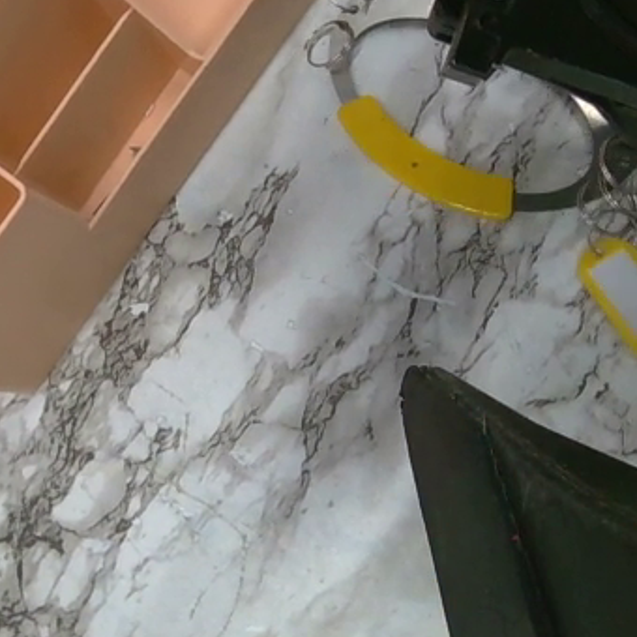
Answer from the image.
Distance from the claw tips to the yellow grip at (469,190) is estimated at 183 mm.
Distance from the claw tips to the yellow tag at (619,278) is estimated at 194 mm.
